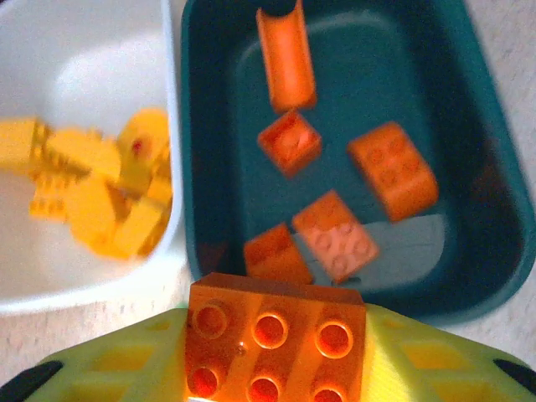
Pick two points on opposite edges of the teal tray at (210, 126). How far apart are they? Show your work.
Actual size ≈ 16.6 cm
Edges: (182, 162), (517, 162)
Apparent size = 517 − 182 = 335 px
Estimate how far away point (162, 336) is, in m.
0.074
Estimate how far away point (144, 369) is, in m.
0.061
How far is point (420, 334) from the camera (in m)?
0.073
